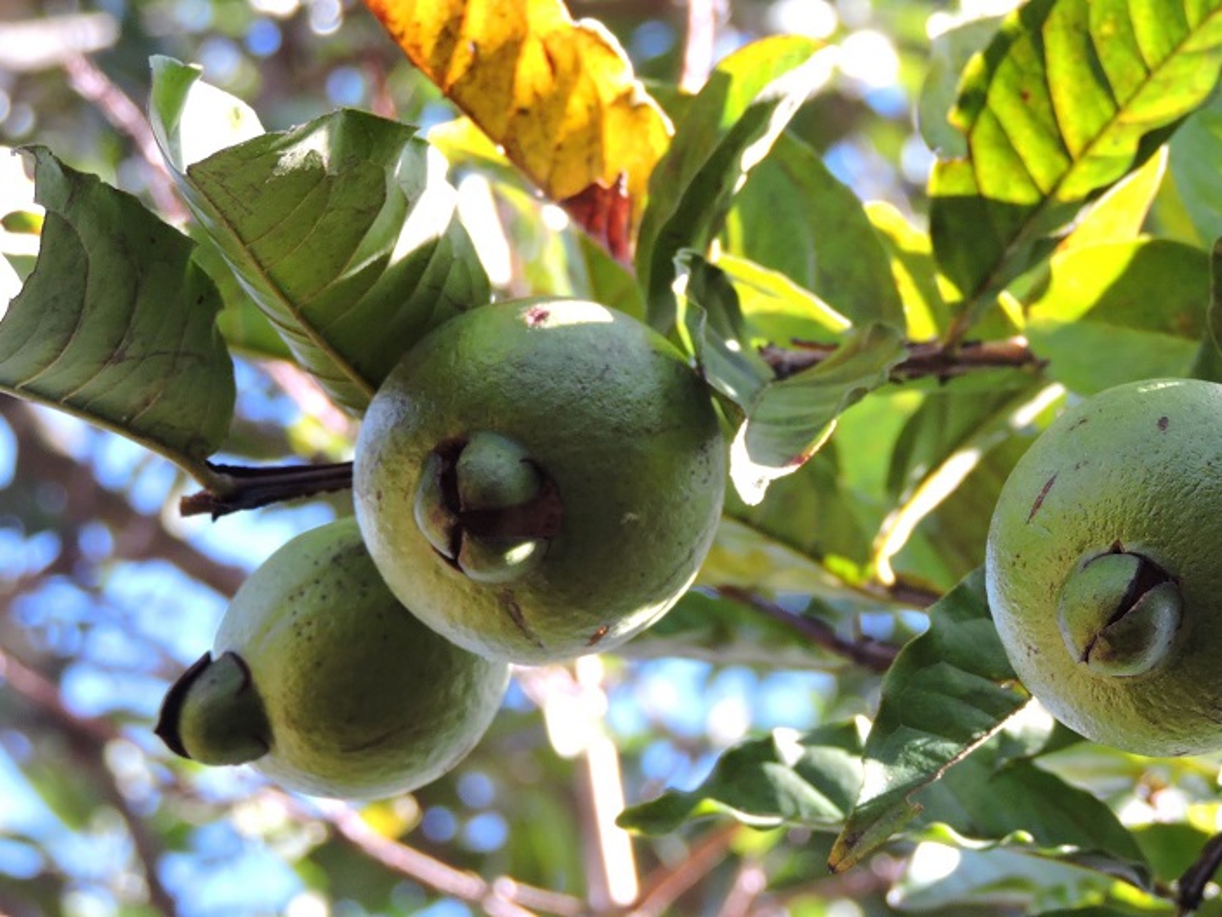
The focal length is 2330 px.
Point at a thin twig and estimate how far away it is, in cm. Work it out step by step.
Pixel: (917, 358)
Edge pixels: (761, 355), (1045, 362)
Apparent size = sqrt((1045 - 761)**2 + (362 - 355)**2) = 284 px
Real size ~ 5.8 cm
Depth = focal length * real size / apparent size = 2330 * 5.8 / 284 = 47.6 cm
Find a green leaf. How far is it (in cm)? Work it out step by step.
Pixel: (330, 233)
Edge pixels: (153, 80), (438, 323)
Apparent size = sqrt((438 - 153)**2 + (323 - 80)**2) = 375 px
Real size ~ 6.2 cm
Depth = focal length * real size / apparent size = 2330 * 6.2 / 375 = 38.5 cm
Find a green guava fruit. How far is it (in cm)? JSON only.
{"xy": [1174, 568], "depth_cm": 33.9}
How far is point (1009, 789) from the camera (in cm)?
45.9
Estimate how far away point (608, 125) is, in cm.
45.6
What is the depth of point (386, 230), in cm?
39.0
